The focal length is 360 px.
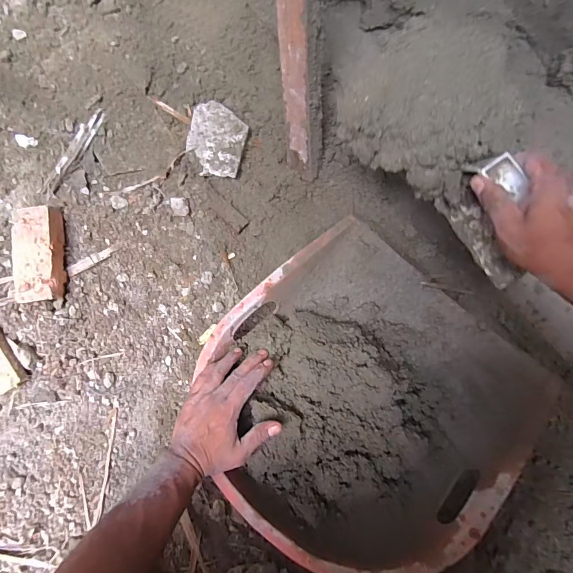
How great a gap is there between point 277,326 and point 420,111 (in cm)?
32.6

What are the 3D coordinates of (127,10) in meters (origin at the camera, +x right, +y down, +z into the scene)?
(-0.314, -0.534, 0.671)

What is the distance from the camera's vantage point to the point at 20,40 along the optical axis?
0.638 m

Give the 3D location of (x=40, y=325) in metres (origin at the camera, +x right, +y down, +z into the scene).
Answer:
(-0.442, 0.069, 0.585)

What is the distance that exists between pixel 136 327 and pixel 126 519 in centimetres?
34.0

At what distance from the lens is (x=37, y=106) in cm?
63.7

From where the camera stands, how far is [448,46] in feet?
1.470

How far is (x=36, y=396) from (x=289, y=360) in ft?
1.502

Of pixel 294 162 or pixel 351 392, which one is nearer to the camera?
pixel 351 392

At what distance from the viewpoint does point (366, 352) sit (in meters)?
0.511

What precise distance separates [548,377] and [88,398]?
71.9 cm

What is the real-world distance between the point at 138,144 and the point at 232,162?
0.611ft

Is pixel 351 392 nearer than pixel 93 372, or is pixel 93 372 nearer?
pixel 351 392

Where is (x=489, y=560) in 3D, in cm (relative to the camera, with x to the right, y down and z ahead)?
(30.1, 41.7, 57.7)

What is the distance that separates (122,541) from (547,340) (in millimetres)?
646

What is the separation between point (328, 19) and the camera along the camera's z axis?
656mm

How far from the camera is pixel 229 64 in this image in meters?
0.664

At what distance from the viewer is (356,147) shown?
482 mm

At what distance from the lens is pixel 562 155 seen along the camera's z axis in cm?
61.6

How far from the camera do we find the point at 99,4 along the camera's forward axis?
657 millimetres
